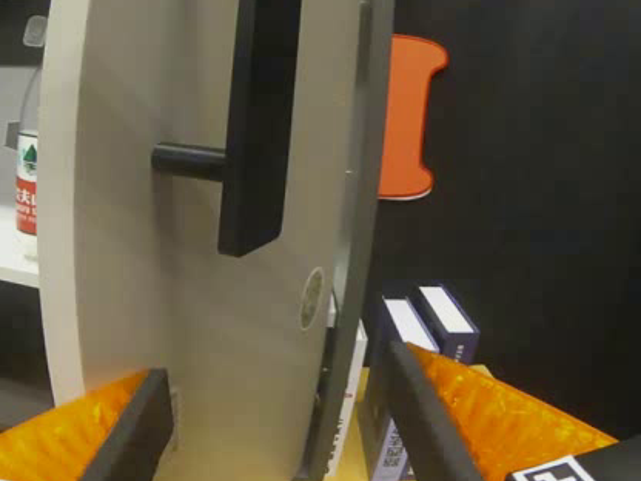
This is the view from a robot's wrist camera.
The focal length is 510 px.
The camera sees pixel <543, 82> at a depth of 85.0 centimetres.
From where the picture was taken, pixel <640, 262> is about 92.2 centimetres away.
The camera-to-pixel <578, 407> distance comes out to 105.0 centimetres.
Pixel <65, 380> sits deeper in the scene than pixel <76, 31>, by 2.4 centimetres.
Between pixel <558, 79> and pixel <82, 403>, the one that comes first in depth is pixel <82, 403>.
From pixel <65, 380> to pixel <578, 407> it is 124.5 centimetres.
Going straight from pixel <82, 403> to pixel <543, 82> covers 96.8 centimetres.
